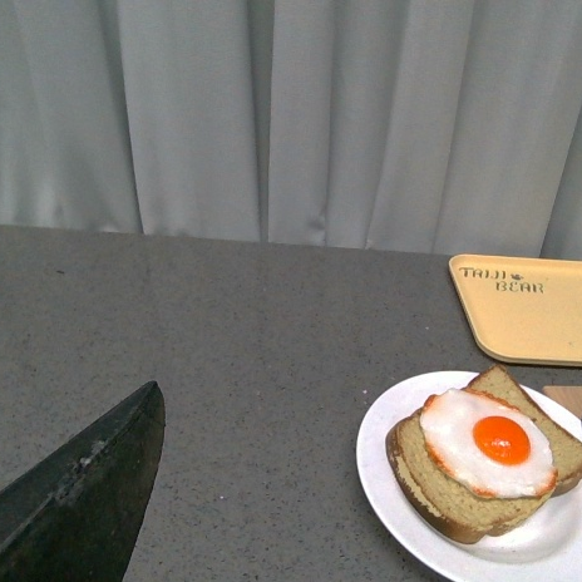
1. What is the projected distance from the fingertips to the plate located at (568, 546) along the approach direction?
1) 13.6cm 2) 26.9cm 3) 53.3cm 4) 105.6cm
1)
2. How far above or below the gripper's pointing line is the plate located at (568, 546) in the wrist camera image?
1) up 24.7cm 2) down 24.7cm
2)
